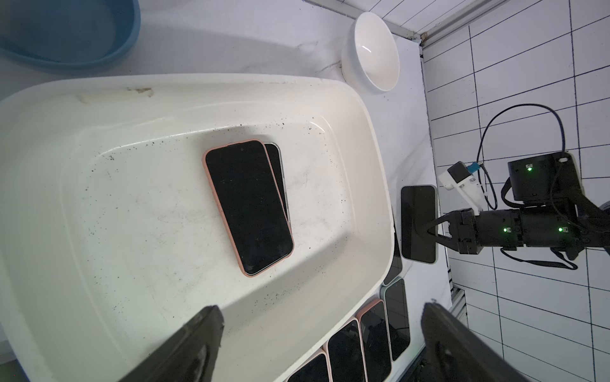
Please compare point (74, 268) and point (447, 255) and say which is nearer to the camera.
point (74, 268)
How far is point (256, 201) from me, looking through this camera in metres? Leave out the unit.
0.264
Of point (274, 244) and point (63, 203), is the latter farther from the camera?
no
